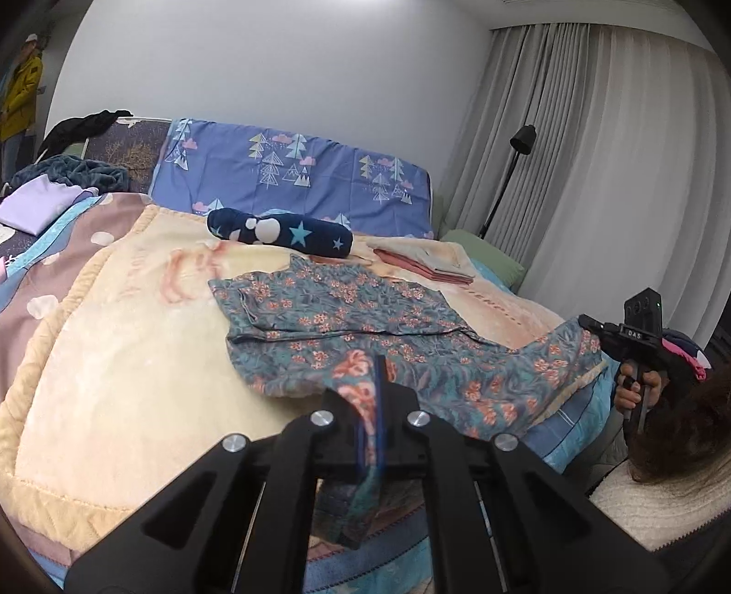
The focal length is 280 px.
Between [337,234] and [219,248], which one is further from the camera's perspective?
[337,234]

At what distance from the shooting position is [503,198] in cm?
147.7

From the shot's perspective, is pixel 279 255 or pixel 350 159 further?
pixel 350 159

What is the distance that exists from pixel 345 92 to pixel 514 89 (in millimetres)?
1150

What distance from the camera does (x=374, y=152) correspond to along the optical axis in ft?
4.818

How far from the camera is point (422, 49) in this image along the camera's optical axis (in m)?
1.314

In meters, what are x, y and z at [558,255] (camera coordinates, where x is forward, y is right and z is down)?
(1.196, 1.002, -0.209)

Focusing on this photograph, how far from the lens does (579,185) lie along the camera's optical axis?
3.459 ft

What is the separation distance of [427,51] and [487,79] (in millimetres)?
521

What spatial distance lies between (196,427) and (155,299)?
235 mm

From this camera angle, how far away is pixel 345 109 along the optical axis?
1.379m

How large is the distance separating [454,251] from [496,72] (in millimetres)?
1558

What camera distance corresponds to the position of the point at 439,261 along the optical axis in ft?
2.802

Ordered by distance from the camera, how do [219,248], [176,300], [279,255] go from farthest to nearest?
1. [279,255]
2. [219,248]
3. [176,300]

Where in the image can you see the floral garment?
[343, 316]

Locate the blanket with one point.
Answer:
[114,367]

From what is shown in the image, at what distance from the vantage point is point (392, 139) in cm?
161.0

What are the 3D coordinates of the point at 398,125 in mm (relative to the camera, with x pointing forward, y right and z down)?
(1576, 215, -1120)

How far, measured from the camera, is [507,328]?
0.594m
